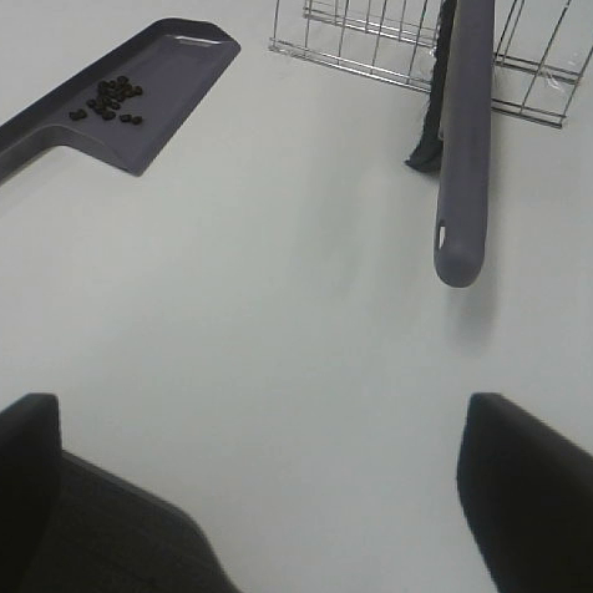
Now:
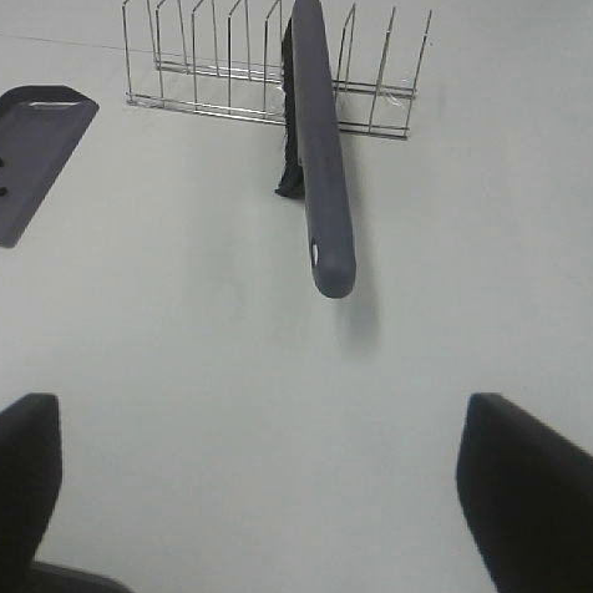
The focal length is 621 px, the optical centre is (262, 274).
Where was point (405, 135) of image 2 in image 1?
[560, 122]
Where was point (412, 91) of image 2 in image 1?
[579, 76]
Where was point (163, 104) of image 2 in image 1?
[305, 54]
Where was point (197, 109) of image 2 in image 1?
[338, 63]
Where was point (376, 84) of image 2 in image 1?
[540, 62]
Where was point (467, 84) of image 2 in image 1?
out of view
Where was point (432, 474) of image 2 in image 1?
hidden
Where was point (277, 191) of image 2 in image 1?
[407, 162]
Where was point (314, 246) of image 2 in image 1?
[441, 227]
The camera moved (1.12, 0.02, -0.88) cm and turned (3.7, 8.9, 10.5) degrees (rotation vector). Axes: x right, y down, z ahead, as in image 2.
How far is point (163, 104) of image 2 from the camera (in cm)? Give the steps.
Match in image 1: (305, 54)
Lens distortion: small
With the camera's turn undone = (305, 54) rotated by (-3.7, -8.9, -10.5) degrees = (172, 102)
Disparity in x = 172 - 163 = 9 px, too small to triangulate
Depth ≈ 67.5 cm
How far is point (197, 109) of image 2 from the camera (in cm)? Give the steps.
Match in image 1: (338, 63)
Lens distortion: small
With the camera's turn undone = (338, 63) rotated by (-3.7, -8.9, -10.5) degrees = (206, 106)
Disparity in x = 206 - 197 = 9 px, too small to triangulate
Depth ≈ 67.0 cm
